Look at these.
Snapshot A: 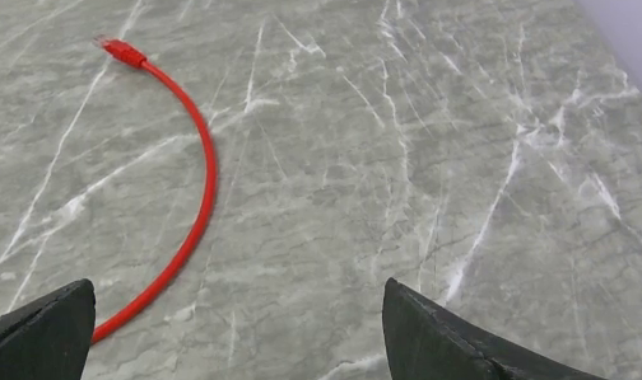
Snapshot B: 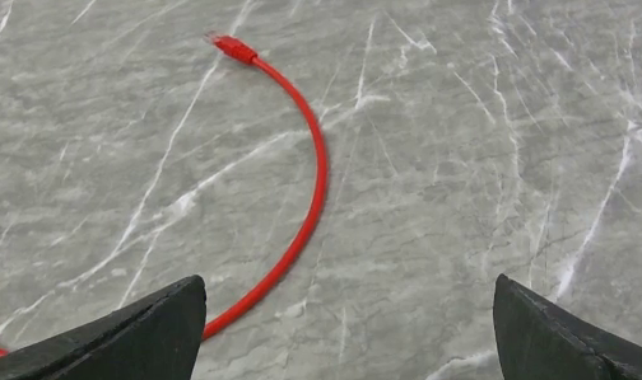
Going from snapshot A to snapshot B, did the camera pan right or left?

left

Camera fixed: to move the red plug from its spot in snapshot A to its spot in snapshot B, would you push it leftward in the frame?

no

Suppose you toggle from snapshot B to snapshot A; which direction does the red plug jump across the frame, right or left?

left

